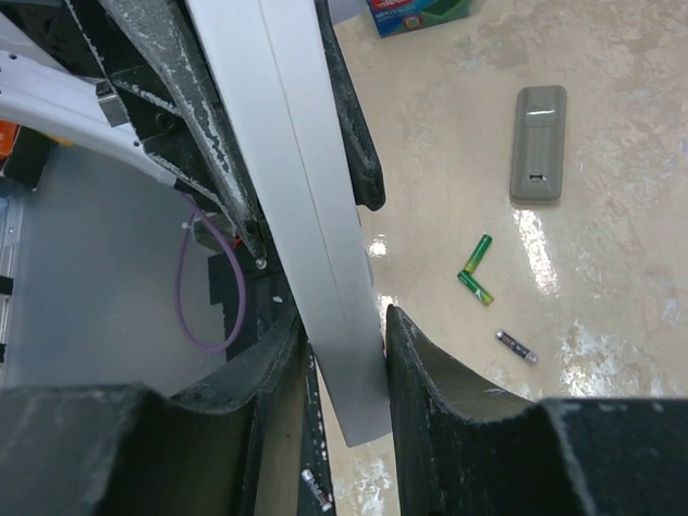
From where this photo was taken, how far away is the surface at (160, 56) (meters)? 0.089 m
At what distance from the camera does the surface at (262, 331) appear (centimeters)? 50.5 cm
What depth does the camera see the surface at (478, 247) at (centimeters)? 43.8 cm
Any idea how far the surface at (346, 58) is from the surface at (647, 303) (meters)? 0.466 m
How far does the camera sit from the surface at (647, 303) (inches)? 14.8 in
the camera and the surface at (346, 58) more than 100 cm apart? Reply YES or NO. NO
